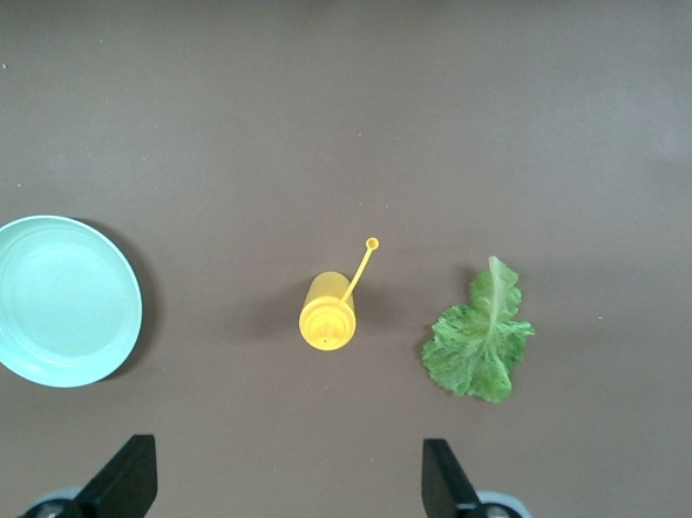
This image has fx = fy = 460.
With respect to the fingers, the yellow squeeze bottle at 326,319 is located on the right.
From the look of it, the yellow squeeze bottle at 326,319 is fifteen inches from the camera.
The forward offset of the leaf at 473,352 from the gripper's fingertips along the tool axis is thirteen inches.
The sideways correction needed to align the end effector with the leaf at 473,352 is seven inches right.
